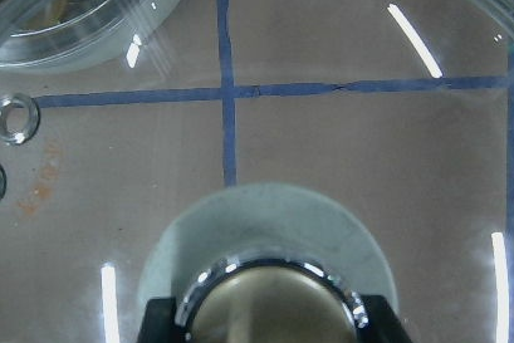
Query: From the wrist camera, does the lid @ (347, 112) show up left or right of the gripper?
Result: My answer: right.
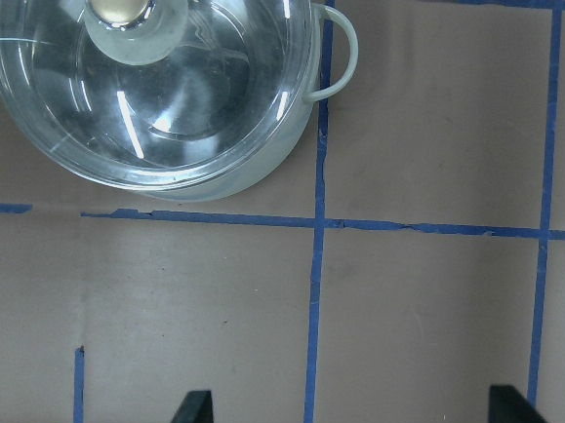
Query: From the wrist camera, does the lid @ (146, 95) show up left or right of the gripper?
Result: My answer: left.
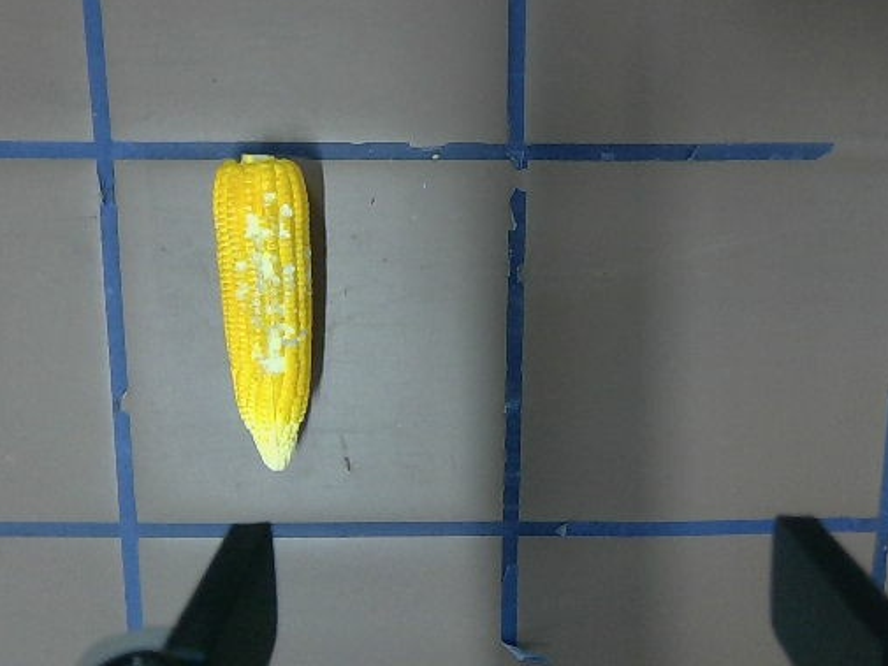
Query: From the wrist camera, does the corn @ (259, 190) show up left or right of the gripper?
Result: My answer: left.
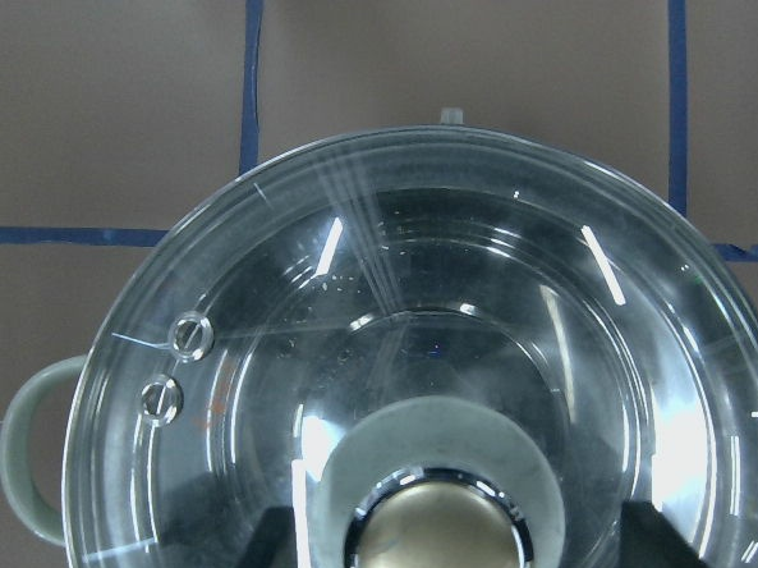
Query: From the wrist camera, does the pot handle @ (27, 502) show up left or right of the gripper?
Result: My answer: left.
